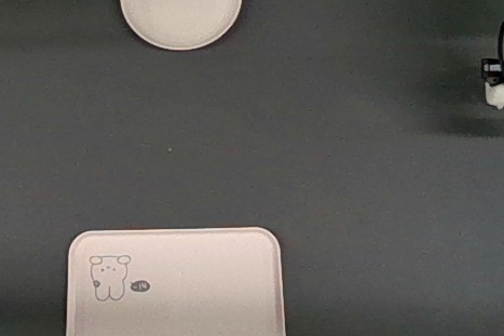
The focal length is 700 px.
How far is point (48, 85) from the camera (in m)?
1.123
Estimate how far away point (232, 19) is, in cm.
113.0
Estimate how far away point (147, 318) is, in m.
0.988
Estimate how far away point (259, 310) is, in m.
0.987
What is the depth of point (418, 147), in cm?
105.8
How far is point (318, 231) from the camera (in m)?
1.021
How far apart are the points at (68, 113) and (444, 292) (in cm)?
60.4
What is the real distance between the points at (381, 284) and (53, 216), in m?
0.482
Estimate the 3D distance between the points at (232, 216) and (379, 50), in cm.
35.4
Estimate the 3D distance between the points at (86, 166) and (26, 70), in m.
0.189
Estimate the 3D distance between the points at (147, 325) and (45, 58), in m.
0.440
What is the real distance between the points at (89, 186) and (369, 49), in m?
0.489
